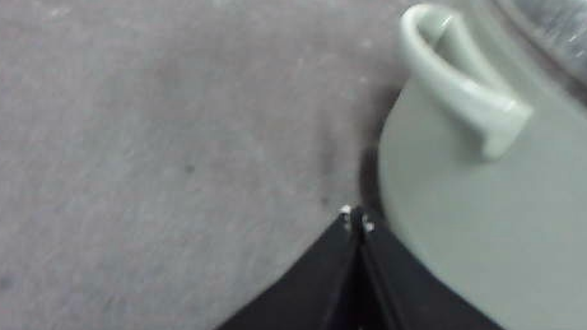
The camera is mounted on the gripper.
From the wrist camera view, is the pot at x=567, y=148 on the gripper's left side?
No.

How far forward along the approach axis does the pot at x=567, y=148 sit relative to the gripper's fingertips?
7 centimeters.

